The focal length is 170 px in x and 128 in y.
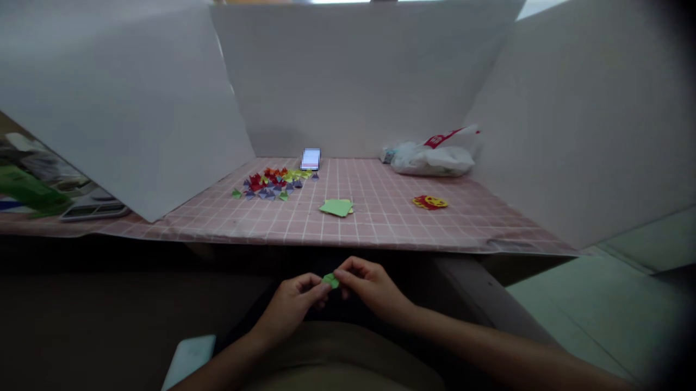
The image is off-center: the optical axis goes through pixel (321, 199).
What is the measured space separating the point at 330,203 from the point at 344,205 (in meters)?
0.04

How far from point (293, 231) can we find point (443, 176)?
0.62m

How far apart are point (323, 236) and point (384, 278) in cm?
15.9

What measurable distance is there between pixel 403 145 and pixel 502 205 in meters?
0.45

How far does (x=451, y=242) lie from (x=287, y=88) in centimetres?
106.4

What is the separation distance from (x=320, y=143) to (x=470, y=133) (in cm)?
59.0

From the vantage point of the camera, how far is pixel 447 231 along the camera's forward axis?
1.280 feet

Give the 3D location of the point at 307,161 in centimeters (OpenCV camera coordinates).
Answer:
(-6.1, -21.9, 74.1)

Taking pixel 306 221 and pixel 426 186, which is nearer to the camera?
pixel 306 221

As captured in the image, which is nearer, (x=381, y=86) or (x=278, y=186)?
(x=278, y=186)

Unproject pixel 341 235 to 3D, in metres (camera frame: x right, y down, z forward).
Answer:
(0.044, 0.108, 0.377)

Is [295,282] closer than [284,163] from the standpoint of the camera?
Yes

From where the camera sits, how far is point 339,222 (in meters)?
0.41

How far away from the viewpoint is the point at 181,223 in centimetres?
41.8

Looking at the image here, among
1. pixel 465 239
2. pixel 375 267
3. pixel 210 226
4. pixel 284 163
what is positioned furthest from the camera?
pixel 284 163

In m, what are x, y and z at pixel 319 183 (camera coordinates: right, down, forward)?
(-0.007, -0.075, 0.607)

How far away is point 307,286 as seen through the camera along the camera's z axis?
282mm

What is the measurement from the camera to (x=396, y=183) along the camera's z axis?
0.60m

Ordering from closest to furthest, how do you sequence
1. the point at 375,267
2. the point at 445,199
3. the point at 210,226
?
the point at 375,267
the point at 210,226
the point at 445,199

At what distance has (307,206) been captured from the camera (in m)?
0.47

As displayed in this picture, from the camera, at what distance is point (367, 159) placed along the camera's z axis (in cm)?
82.9

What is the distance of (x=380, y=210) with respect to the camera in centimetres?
45.8

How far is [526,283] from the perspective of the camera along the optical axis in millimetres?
411
